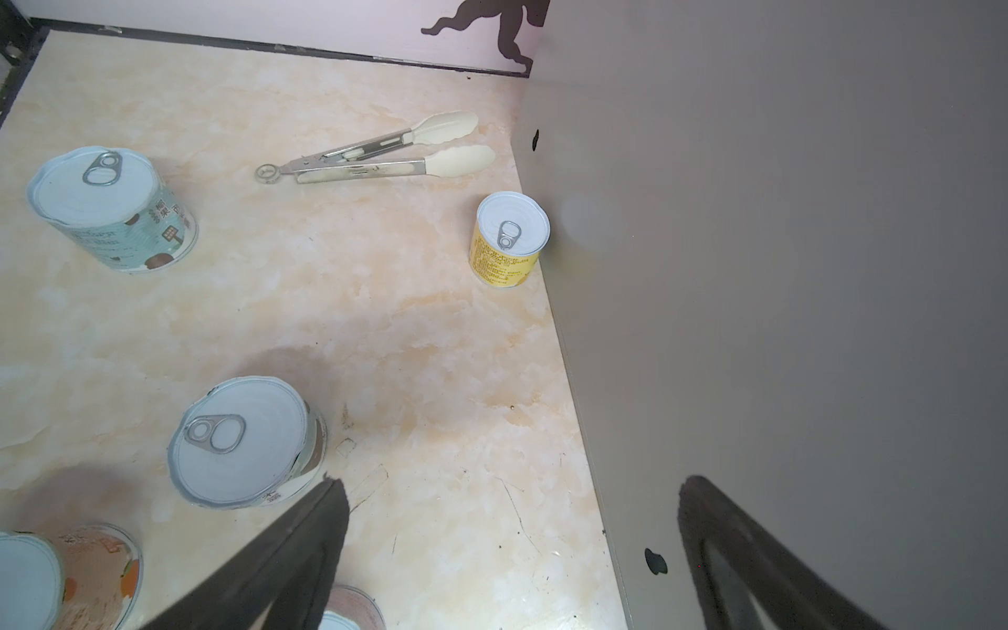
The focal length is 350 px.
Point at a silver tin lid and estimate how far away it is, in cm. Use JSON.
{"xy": [236, 444], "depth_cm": 21.8}
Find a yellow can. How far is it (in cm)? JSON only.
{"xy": [512, 221], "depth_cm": 35.0}
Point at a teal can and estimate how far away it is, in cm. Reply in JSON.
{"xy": [100, 193], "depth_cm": 26.5}
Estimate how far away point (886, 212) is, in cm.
11.7
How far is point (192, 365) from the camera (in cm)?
28.3
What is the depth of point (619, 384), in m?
0.271
